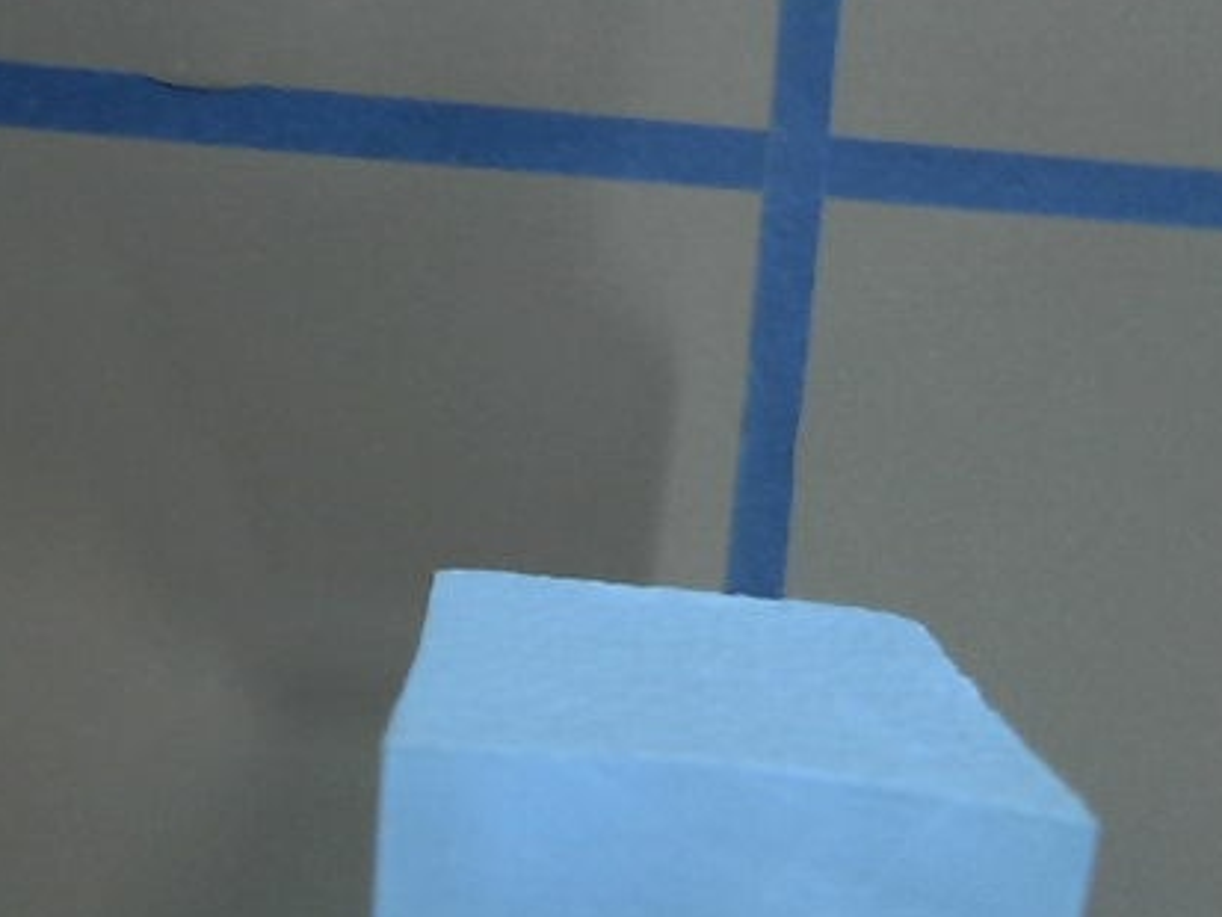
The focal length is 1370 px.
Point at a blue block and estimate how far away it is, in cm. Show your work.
Position in the image: (684, 817)
Edge pixels: (383, 810), (1084, 810)
Size in pixels = 1084 - 383 = 701 px
Physical size ~ 5.3 cm
Distance = focal length * physical size / size in pixels = 1370 * 5.3 / 701 = 10.4 cm
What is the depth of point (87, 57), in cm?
21.2
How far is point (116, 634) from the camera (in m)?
0.220
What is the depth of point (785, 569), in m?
0.228
